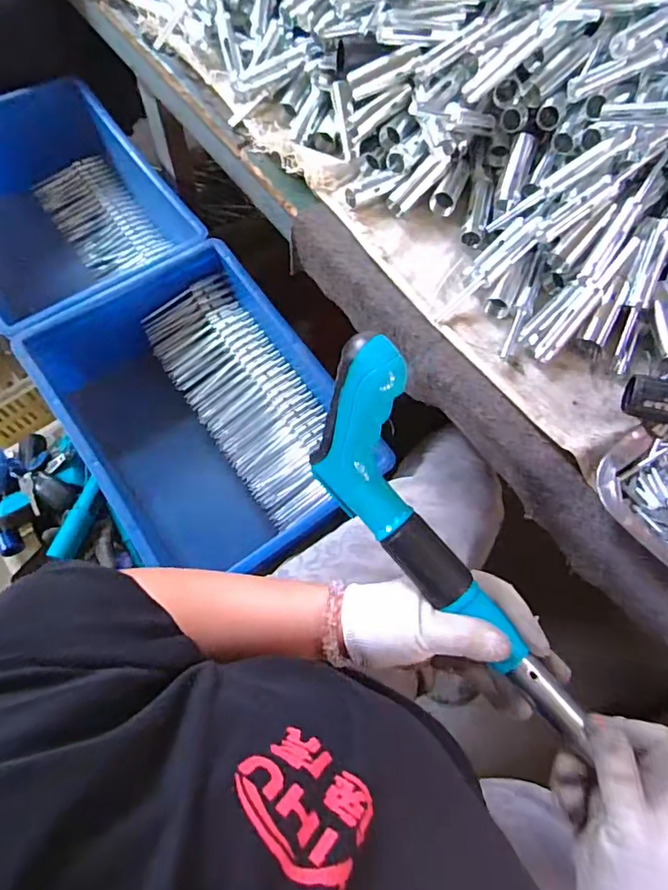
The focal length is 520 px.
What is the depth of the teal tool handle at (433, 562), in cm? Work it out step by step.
Edges: (367, 335), (585, 760)
Actual size ≈ 32.1 cm
Size in the image = √((585 - 367)² + (760 - 335)²) = 478 px
Distance = focal length × actual size / size in the image = 520 × 32.1 / 478 = 34.9 cm
